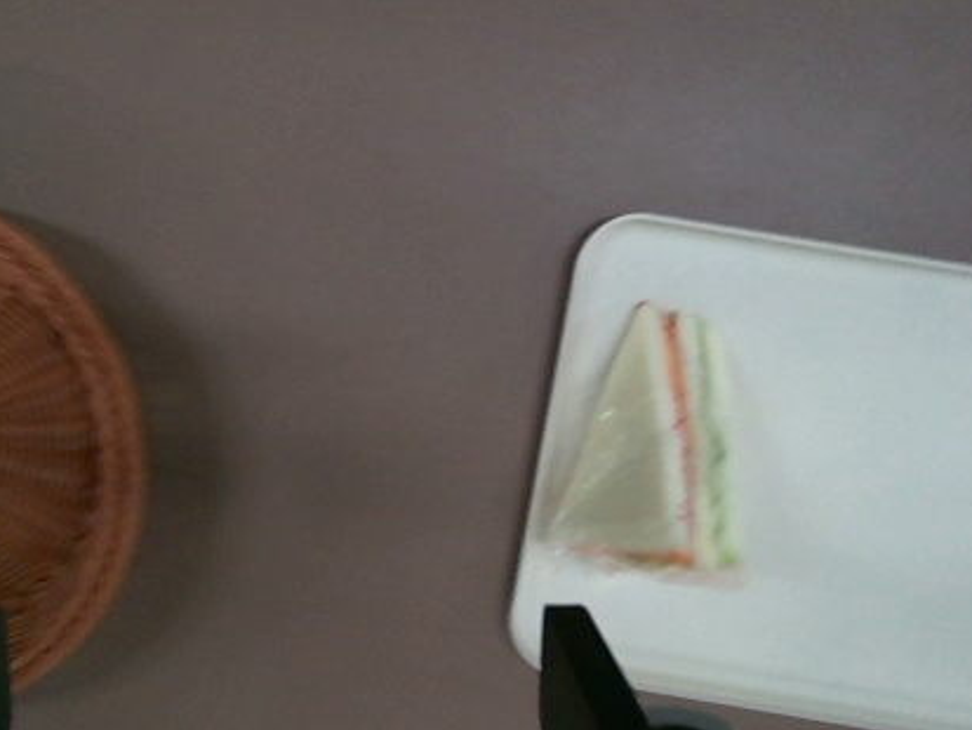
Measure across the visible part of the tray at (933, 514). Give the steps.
Actual size ≈ 26.7 cm
Opposite edges: (809, 719), (886, 252)
Size in the image = √((886 − 809)² + (719 − 252)²) = 473 px
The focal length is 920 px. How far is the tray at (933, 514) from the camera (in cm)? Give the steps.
Depth = focal length × actual size ÷ size in the image = 920 × 26.7 ÷ 473 = 51.9 cm
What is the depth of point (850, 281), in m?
0.49
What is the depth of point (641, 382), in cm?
50.4
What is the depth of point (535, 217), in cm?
50.1
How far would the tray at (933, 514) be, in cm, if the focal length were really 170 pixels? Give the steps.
Depth = focal length × actual size ÷ size in the image = 170 × 26.7 ÷ 473 = 9.6 cm
